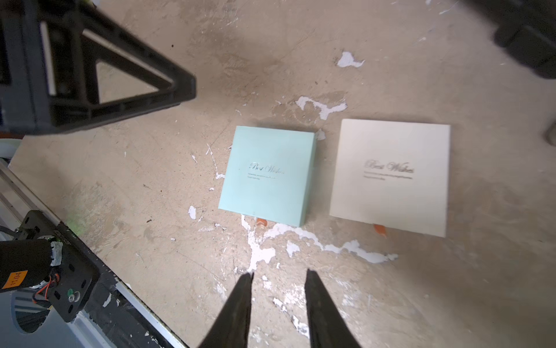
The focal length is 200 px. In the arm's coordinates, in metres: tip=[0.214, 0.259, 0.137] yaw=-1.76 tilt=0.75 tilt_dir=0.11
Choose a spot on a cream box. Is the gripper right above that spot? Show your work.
Cream box: at (391, 178)
Where the gripper would land: (308, 253)
Error right in the image ≈ 0.081 m
Error up in the image ≈ 0.065 m
Image right, in the arm's axes = (cos(yaw), sin(yaw)) = (cos(-1.76), sin(-1.76)) = (-0.188, -0.982)
Image up, in the arm's axes = (-sin(yaw), cos(yaw)) = (0.982, -0.188)
Move = error right × image right + error up × image up = 0.081 × (-0.188, -0.982) + 0.065 × (0.982, -0.188) = (0.049, -0.092) m
Goal = tip + move = (0.214, 0.259) + (0.049, -0.092) = (0.263, 0.167) m
Length of the move = √(0.049² + (-0.092)²) = 0.104 m
Lined up (within 0.02 m)? 0.104 ≥ 0.02, so no
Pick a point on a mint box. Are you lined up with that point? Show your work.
Mint box: at (268, 178)
Where the gripper would land: (308, 253)
Error right in the image ≈ -0.035 m
Error up in the image ≈ 0.073 m
Image right, in the arm's axes = (cos(yaw), sin(yaw)) = (cos(-1.76), sin(-1.76)) = (-0.188, -0.982)
Image up, in the arm's axes = (-sin(yaw), cos(yaw)) = (0.982, -0.188)
Move = error right × image right + error up × image up = -0.035 × (-0.188, -0.982) + 0.073 × (0.982, -0.188) = (0.078, 0.021) m
Goal = tip + move = (0.214, 0.259) + (0.078, 0.021) = (0.292, 0.280) m
Length of the move = √(0.078² + 0.021²) = 0.081 m
Lined up (within 0.02 m)? 0.081 ≥ 0.02, so no
